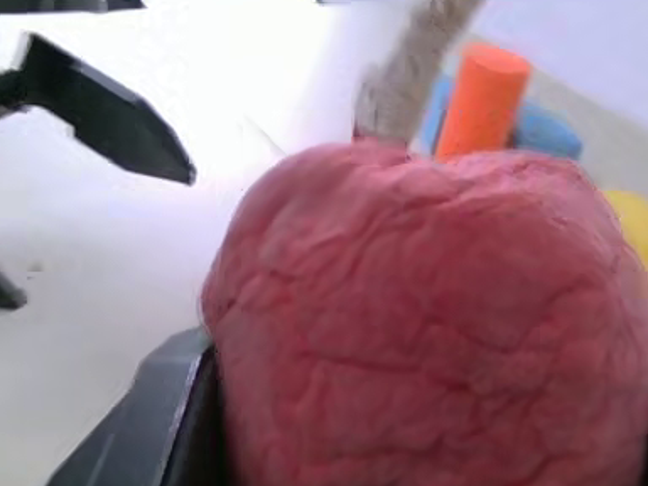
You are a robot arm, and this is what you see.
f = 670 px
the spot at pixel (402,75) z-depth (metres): 0.183
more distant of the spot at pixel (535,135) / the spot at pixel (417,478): spot at pixel (535,135)
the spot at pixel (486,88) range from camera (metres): 0.472
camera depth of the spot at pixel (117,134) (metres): 0.223
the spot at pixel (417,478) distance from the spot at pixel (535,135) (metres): 0.488
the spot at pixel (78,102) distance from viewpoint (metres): 0.227
